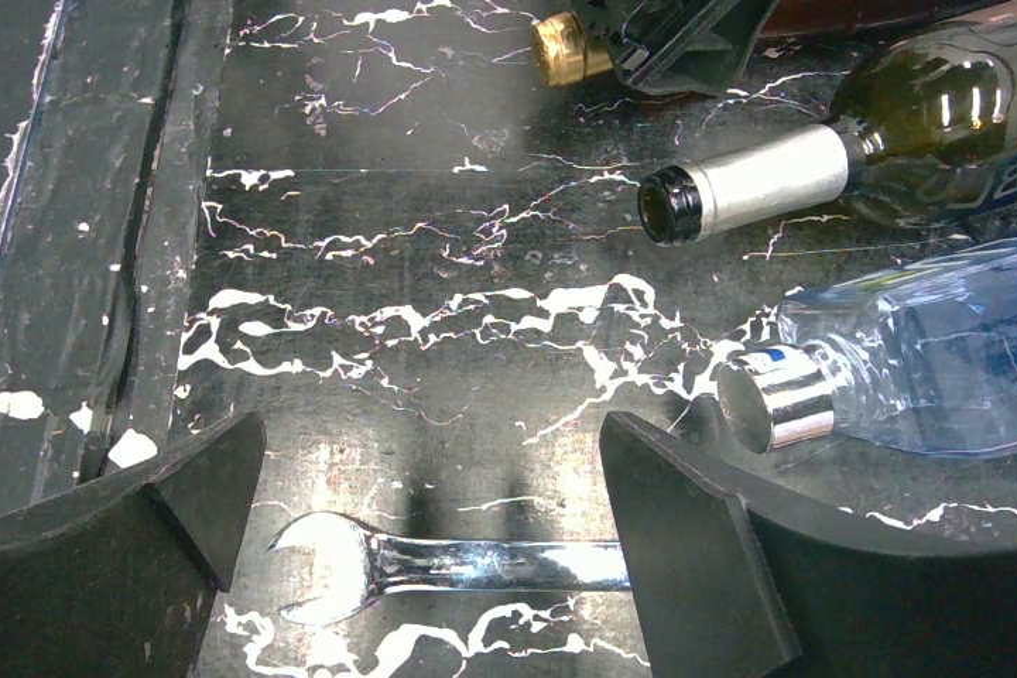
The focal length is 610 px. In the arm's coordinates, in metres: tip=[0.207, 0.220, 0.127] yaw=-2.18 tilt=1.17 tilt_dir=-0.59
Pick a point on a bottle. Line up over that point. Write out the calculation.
Bottle: at (918, 151)
Spot straight below the gripper: (444, 470)
Error right in the picture ≈ 0.172 m
Error up in the picture ≈ 0.102 m
Picture right, in the arm's axes = (cos(yaw), sin(yaw)) = (cos(-2.18), sin(-2.18)) = (-0.572, -0.820)
Picture up, in the arm's axes = (-sin(yaw), cos(yaw)) = (0.820, -0.572)
Move = error right × picture right + error up × picture up = 0.172 × (-0.572, -0.820) + 0.102 × (0.820, -0.572) = (-0.015, -0.199) m
Target = tip + move = (0.207, 0.220) + (-0.015, -0.199) = (0.192, 0.021) m
Distance to move = √((-0.015)² + (-0.199)²) = 0.200 m
Already lined up (within 0.02 m)? 0.200 ≥ 0.02, so no
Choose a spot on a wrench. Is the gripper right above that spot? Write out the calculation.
Wrench: at (382, 564)
Spot straight below the gripper: (444, 470)
Error right in the picture ≈ -0.026 m
Error up in the picture ≈ -0.038 m
Picture right, in the arm's axes = (cos(yaw), sin(yaw)) = (cos(-2.18), sin(-2.18)) = (-0.572, -0.820)
Picture up, in the arm's axes = (-sin(yaw), cos(yaw)) = (0.820, -0.572)
Move = error right × picture right + error up × picture up = -0.026 × (-0.572, -0.820) + (-0.038) × (0.820, -0.572) = (-0.016, 0.043) m
Target = tip + move = (0.207, 0.220) + (-0.016, 0.043) = (0.191, 0.263) m
Distance to move = √((-0.016)² + 0.043²) = 0.046 m
Lined up (within 0.02 m)? 0.046 ≥ 0.02, so no
